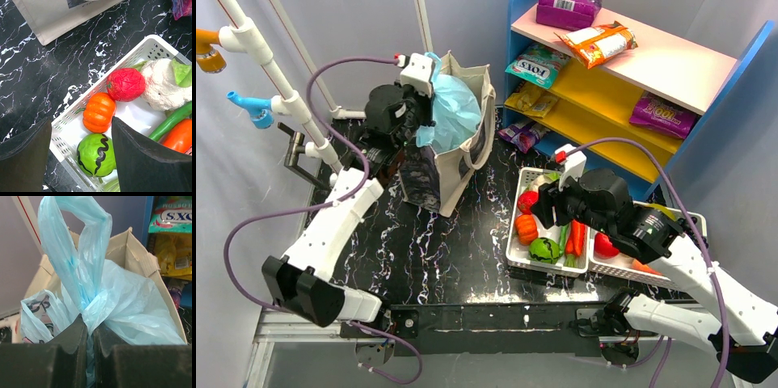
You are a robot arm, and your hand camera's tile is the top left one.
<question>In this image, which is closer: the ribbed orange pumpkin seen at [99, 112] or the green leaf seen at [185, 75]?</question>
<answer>green leaf</answer>
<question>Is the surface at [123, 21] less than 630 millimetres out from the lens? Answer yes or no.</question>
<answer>yes</answer>
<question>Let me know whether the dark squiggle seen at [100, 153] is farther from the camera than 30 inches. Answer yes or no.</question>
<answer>no</answer>
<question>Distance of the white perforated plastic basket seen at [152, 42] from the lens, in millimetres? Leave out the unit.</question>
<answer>351</answer>
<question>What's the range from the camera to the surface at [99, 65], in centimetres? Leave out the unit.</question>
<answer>42.6</answer>
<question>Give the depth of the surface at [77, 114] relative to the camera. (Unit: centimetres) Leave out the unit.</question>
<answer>38.3</answer>
